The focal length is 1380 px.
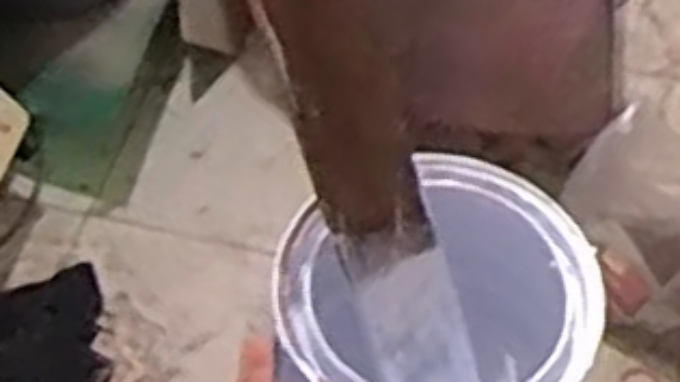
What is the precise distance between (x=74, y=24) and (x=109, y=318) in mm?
431

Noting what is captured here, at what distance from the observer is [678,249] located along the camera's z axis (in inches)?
66.59

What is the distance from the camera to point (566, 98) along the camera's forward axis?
166.8 cm

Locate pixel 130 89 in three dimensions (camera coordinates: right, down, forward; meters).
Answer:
(-0.298, -0.145, 2.004)

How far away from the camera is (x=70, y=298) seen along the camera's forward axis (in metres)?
1.891

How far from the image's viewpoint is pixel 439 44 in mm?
1663

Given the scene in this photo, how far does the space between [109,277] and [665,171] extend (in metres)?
0.776

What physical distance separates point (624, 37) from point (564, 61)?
39.8 centimetres

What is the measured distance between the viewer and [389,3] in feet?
5.449

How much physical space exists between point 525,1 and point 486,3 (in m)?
0.047

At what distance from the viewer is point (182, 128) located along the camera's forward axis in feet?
6.615

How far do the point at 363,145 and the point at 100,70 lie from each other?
63.23 inches

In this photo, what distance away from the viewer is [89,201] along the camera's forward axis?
6.472 feet

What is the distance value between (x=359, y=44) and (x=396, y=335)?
10.1cm

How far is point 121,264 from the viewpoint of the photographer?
1.931 metres

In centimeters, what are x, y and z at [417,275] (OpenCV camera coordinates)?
(2.6, 2.8, 46.3)

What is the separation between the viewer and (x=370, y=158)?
1.450 ft

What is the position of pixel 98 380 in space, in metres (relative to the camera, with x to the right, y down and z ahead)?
(-0.310, 0.245, 1.800)
